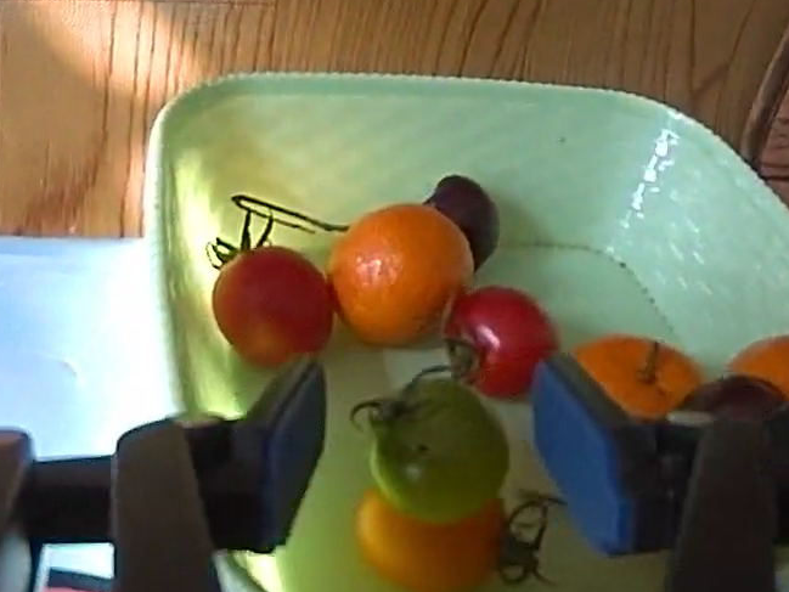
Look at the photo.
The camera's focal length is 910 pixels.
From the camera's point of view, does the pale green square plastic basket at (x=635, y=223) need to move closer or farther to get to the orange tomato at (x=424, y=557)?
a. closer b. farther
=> a
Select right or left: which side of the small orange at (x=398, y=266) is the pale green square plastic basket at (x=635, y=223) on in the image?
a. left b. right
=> b
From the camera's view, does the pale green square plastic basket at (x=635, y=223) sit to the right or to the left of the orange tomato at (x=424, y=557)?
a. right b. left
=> a
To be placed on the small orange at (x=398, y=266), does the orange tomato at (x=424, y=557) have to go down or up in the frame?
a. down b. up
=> b
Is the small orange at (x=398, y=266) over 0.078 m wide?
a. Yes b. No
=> b
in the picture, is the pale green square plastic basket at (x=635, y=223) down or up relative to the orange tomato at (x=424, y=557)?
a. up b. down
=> a
